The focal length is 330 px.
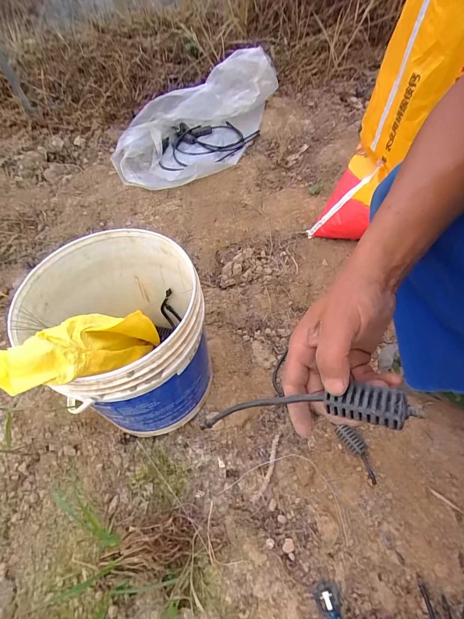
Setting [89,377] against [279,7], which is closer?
[89,377]

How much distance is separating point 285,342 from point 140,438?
1.141 ft

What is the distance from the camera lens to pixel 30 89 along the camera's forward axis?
1.216m

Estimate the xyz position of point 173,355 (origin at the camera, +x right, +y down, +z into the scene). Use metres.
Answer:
(-0.073, 0.057, 0.401)

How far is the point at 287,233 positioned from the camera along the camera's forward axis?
2.904 feet

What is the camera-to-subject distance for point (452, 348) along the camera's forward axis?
1.691 ft

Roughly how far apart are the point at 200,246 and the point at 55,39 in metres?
1.166

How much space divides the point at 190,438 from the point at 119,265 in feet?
1.101

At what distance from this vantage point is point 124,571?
45.7cm

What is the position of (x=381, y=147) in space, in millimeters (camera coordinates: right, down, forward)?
(298, -323, 650)

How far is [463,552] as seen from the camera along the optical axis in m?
0.472

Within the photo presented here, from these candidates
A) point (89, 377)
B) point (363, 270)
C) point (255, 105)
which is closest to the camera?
point (363, 270)

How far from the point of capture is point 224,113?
3.891ft

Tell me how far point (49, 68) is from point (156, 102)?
0.487 metres

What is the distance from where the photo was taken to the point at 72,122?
113.9 centimetres

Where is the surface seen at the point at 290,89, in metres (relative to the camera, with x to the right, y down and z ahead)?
(0.253, -0.943, 1.396)

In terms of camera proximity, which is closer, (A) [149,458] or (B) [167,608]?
(B) [167,608]

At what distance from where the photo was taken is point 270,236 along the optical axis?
888mm

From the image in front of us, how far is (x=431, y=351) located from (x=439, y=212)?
0.315 metres

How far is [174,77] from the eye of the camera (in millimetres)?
1387

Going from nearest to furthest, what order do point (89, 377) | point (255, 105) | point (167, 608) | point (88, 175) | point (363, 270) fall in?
point (363, 270), point (89, 377), point (167, 608), point (88, 175), point (255, 105)

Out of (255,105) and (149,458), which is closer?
(149,458)

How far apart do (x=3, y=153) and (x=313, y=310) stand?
4.109ft
